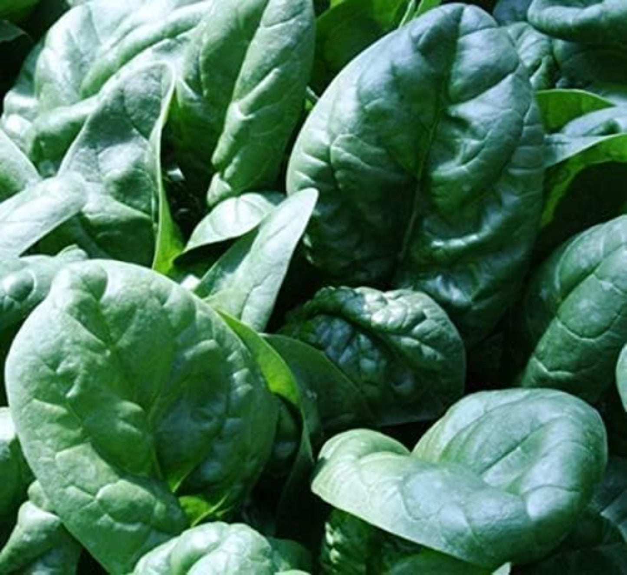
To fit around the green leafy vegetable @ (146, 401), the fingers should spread 0.084 metres.
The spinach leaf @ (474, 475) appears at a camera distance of 0.606 metres.
